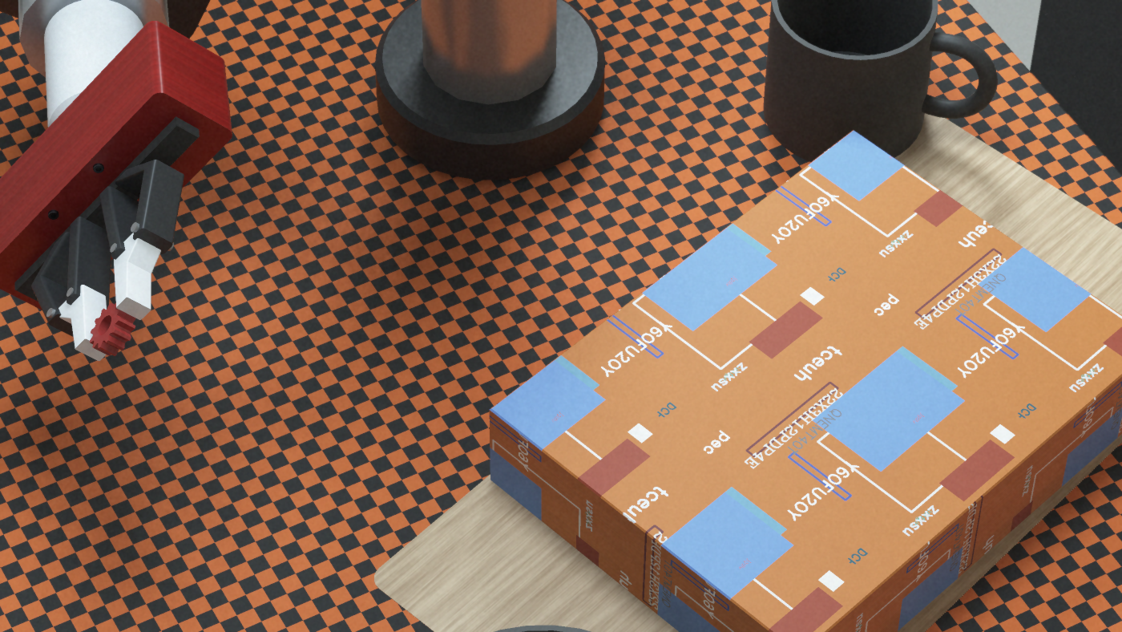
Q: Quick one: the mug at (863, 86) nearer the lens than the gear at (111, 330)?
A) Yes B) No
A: B)
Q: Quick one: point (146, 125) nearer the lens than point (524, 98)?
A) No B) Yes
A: B)
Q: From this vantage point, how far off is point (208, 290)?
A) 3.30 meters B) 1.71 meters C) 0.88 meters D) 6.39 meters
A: B)
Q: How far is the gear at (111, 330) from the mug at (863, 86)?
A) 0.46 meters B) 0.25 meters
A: A)
